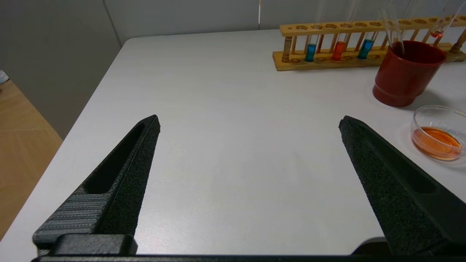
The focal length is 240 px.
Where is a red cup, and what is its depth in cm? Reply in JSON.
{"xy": [407, 73], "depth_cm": 31.5}
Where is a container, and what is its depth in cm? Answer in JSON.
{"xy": [437, 135], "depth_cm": 30.2}
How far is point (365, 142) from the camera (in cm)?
9.0
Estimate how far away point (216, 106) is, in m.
0.37
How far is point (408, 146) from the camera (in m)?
0.30
